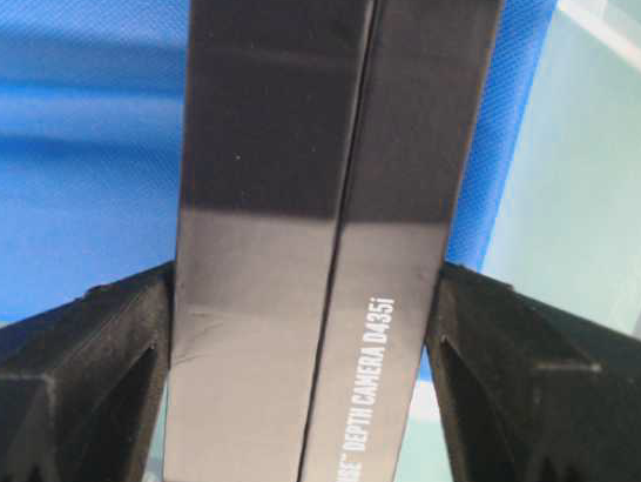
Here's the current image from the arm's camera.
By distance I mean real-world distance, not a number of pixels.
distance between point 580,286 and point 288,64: 18.2 centimeters
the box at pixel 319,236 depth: 13.6 centimeters
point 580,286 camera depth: 26.9 centimeters
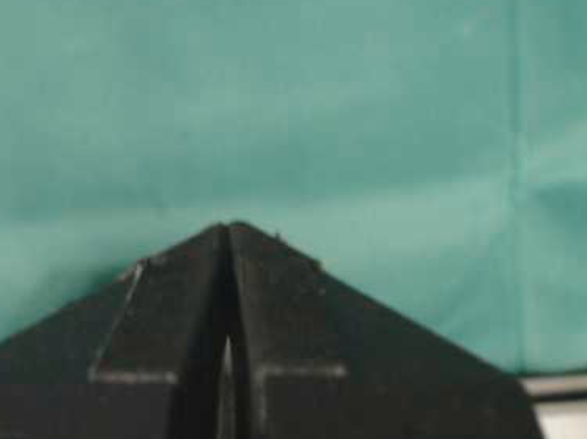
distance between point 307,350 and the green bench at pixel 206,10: 31.4 centimeters
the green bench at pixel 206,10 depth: 39.5 centimeters
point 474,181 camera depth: 42.4 centimeters
